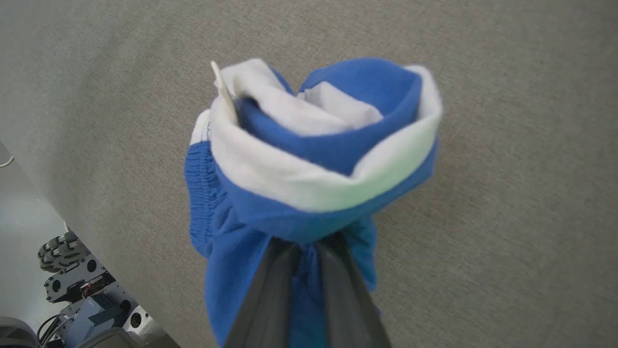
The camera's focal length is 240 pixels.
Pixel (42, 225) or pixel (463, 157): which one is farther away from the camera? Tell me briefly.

Of pixel (42, 225) and pixel (463, 157), the camera is farther from pixel (42, 225).

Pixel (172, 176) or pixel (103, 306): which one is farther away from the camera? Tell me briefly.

Of pixel (172, 176) and pixel (103, 306), the camera is farther from pixel (103, 306).

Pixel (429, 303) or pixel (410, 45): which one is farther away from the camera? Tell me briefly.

Of pixel (429, 303) and pixel (410, 45), the camera is farther from pixel (410, 45).

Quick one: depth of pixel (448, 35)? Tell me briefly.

Pixel (448, 35) sits 0.201 m from the camera.

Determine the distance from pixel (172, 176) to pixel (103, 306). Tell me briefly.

The 3D distance between pixel (172, 176) and pixel (103, 306) comes to 0.433 m.

